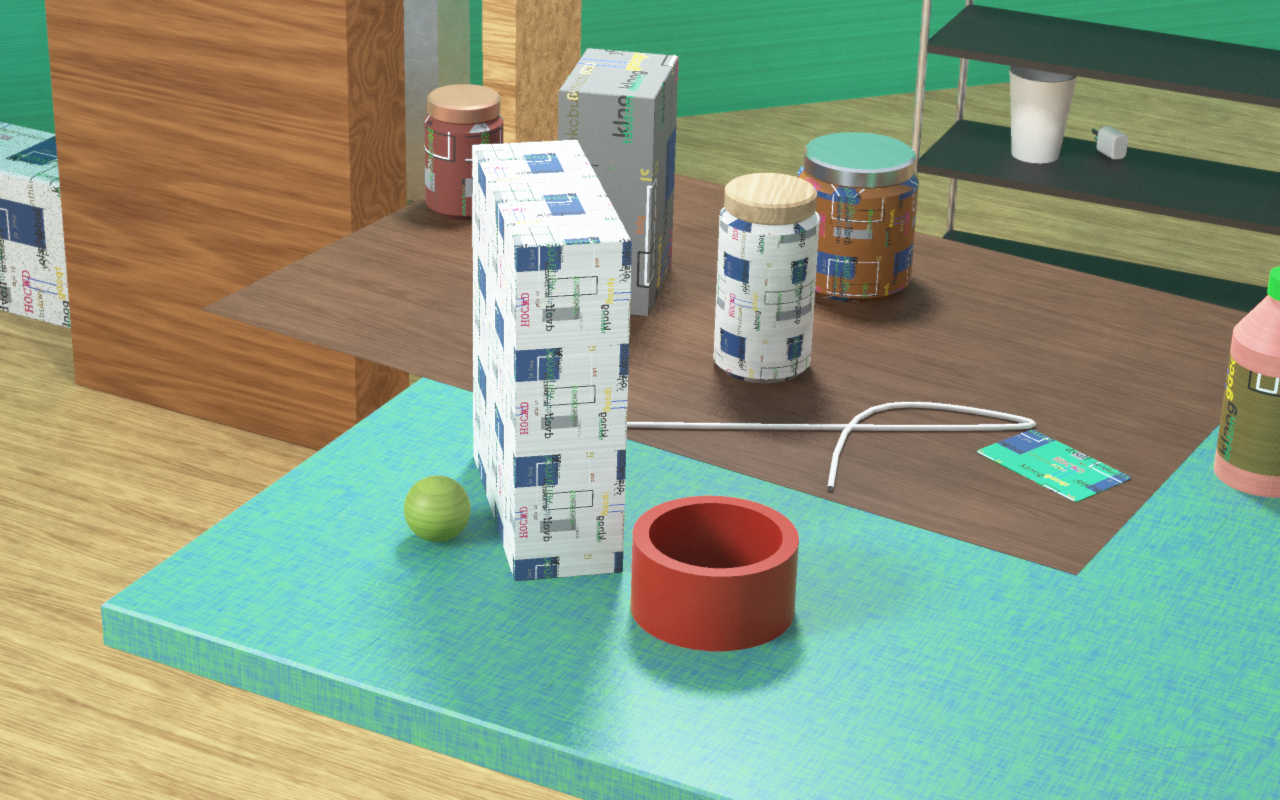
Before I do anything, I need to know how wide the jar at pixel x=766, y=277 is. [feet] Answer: Something like 0.2 ft.
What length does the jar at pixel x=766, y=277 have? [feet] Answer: Somewhere around 0.5 ft.
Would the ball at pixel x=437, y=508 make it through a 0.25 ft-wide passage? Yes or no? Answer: yes
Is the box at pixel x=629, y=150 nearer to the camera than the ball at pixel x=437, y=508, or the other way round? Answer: The ball.
